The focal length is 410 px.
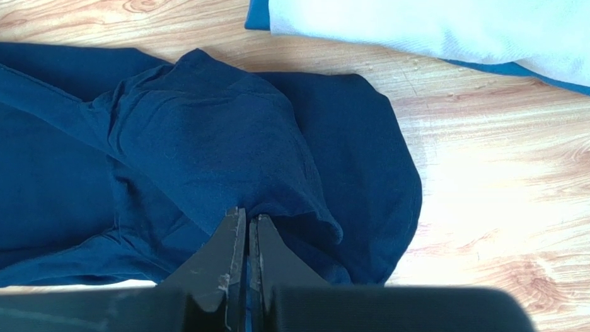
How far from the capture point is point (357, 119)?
27.7 centimetres

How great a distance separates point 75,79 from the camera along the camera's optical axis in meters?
0.283

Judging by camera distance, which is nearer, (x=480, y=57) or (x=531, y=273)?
(x=480, y=57)

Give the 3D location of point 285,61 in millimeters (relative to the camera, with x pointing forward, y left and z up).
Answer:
(287, 8, 73)

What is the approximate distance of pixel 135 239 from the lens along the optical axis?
29.2cm

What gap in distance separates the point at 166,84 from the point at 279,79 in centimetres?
7.6

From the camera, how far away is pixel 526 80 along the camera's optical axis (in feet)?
0.936

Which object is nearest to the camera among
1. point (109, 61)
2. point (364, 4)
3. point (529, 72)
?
point (364, 4)

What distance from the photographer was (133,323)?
0.103 feet

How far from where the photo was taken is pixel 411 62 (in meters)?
0.285

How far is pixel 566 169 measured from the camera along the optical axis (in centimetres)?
29.4

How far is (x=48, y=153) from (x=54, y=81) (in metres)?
0.058

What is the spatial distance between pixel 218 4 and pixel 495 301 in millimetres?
285

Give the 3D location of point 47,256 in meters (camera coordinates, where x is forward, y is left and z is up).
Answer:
(0.297, 0.194, -0.071)

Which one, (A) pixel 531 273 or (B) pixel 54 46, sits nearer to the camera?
(B) pixel 54 46

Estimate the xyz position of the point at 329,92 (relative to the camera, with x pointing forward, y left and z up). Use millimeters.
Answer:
(278, -22, 49)

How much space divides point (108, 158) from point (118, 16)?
105 millimetres

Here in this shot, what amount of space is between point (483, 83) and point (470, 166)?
56 millimetres

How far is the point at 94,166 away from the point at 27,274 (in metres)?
0.102

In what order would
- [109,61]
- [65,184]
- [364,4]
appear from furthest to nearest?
[65,184]
[109,61]
[364,4]

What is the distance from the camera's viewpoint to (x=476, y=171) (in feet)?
0.972

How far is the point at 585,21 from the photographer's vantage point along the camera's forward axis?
21.9cm

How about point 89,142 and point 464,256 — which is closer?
point 89,142
